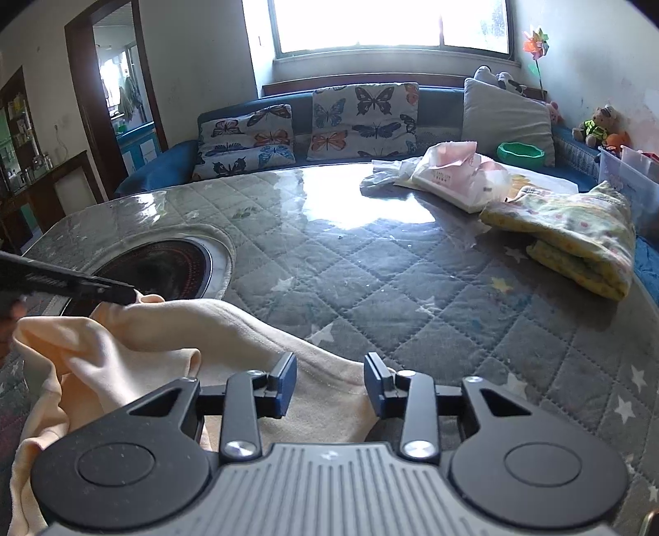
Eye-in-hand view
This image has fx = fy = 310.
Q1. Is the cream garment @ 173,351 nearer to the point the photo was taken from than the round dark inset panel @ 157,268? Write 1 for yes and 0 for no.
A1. 1

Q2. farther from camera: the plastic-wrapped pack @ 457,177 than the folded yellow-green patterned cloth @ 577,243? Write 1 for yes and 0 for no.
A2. 1

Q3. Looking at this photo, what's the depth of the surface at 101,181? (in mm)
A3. around 2093 mm

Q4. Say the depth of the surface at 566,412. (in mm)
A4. around 144 mm

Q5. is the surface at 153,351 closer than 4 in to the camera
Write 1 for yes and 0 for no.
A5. 0

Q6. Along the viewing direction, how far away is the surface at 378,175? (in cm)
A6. around 43 cm

